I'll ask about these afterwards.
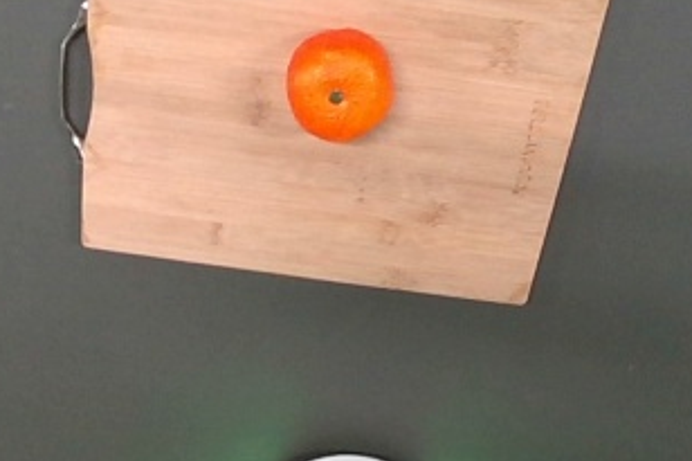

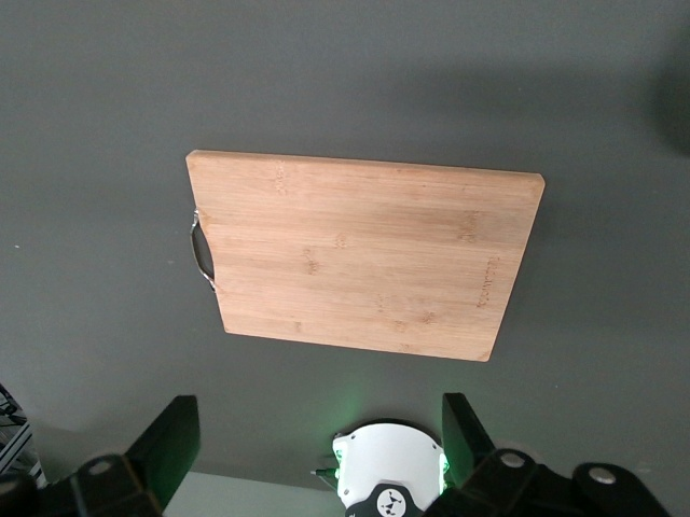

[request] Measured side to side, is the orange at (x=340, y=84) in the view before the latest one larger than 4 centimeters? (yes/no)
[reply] Yes
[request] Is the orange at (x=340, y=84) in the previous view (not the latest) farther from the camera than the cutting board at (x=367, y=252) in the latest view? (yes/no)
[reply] Yes
